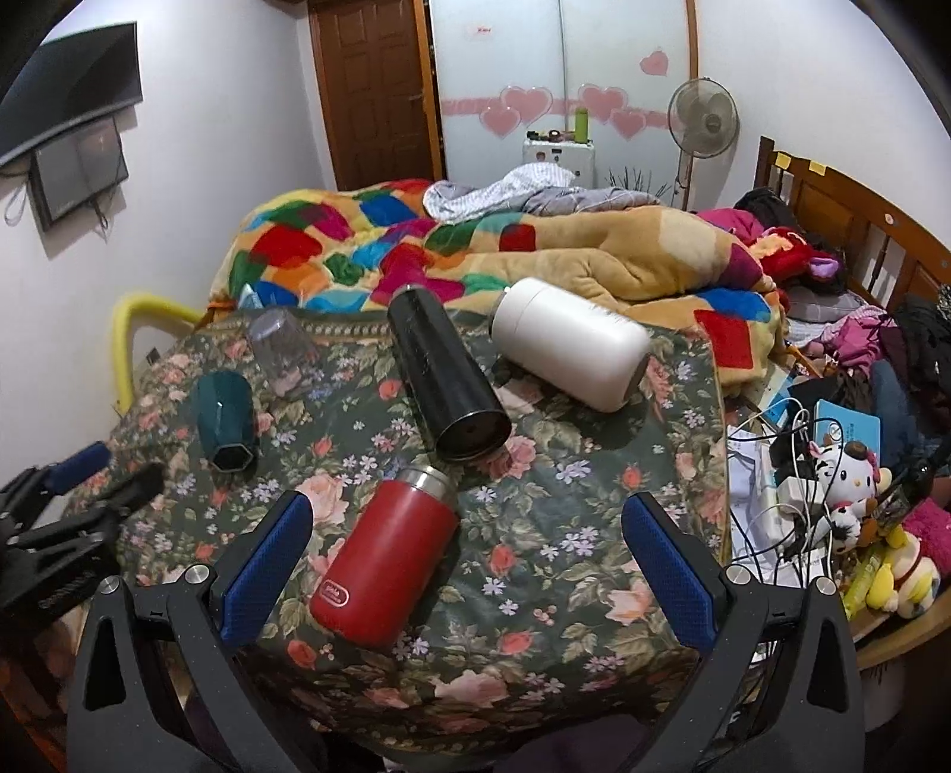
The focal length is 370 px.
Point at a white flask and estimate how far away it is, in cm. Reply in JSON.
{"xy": [571, 351], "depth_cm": 27.9}
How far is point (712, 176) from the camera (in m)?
1.35
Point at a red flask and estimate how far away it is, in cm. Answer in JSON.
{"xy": [387, 559], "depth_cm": 18.9}
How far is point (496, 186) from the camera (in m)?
0.91
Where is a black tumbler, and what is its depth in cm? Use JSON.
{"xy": [446, 381], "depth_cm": 27.4}
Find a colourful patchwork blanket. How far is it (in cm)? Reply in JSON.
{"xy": [476, 250], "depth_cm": 73.6}
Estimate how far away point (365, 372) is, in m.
0.38
